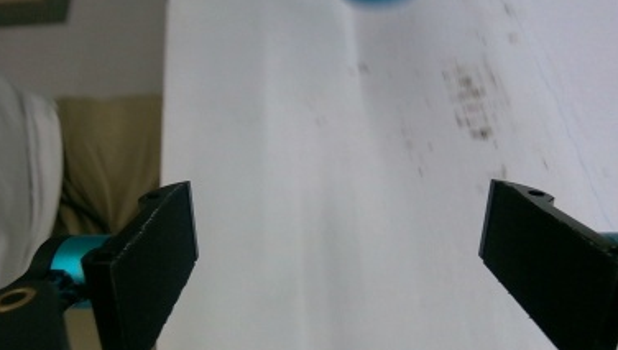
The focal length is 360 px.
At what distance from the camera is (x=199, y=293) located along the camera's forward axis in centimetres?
22.7

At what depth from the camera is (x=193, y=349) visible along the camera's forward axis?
21.4cm

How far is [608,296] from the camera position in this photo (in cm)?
6.5

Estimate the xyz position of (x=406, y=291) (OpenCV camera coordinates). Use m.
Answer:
(0.061, 0.073, 0.223)

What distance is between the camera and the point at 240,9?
312 mm

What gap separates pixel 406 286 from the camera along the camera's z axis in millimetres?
224

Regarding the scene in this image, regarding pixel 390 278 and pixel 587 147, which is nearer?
pixel 390 278

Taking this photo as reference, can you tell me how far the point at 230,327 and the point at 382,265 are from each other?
10.3 cm

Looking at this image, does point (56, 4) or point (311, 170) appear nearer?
point (311, 170)

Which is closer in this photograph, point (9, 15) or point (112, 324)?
point (112, 324)

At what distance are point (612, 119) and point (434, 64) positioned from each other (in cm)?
12.9

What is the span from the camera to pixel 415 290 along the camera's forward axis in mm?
223

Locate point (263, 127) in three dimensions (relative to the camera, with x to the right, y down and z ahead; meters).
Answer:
(-0.034, -0.036, 0.269)

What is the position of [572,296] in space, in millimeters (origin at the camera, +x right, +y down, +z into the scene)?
(52, 24, 72)

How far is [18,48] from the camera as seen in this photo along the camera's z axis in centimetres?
115.9

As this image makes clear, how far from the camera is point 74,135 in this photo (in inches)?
15.30

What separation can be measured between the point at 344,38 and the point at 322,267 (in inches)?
7.29

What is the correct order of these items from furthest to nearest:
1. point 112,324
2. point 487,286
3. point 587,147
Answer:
point 587,147, point 487,286, point 112,324

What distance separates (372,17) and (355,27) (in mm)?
17

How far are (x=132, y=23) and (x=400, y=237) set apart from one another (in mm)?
1272

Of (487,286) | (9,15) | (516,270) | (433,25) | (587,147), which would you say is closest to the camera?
(516,270)

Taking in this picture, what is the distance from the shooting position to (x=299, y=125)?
269 millimetres

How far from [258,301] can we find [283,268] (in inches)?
1.00
